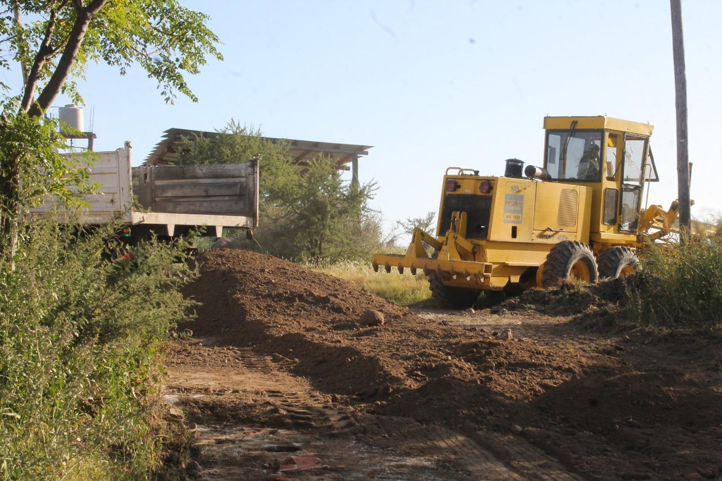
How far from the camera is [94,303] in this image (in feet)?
19.3

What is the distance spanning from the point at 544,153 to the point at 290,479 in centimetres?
1111

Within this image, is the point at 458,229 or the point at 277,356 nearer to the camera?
the point at 277,356

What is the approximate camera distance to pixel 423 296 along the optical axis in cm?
1583

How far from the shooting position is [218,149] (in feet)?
77.9

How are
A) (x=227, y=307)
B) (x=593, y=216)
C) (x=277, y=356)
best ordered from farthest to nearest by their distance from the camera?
(x=593, y=216) > (x=227, y=307) > (x=277, y=356)

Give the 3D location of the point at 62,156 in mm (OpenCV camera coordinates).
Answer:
(-2562, -721, 6621)

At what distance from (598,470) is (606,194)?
403 inches

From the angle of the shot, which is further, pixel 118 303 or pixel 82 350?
pixel 118 303

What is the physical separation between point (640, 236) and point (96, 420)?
12131 mm

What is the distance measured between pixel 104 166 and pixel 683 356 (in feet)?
24.1

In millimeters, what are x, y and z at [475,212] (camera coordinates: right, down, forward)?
(1978, -479, 13367)

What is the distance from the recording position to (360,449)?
206 inches

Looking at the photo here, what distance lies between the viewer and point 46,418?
438 centimetres

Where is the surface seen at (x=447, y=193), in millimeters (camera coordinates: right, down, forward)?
(1547, -852, 13883)

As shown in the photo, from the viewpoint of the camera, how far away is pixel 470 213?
13422 millimetres

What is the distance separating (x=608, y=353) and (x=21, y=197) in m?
6.17

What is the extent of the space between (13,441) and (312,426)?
227cm

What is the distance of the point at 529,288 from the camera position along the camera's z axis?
1379 cm

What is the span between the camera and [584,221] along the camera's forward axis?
562 inches

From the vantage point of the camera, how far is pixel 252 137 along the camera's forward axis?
25219 mm

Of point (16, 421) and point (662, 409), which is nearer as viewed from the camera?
point (16, 421)

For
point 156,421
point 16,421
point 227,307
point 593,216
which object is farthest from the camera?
point 593,216
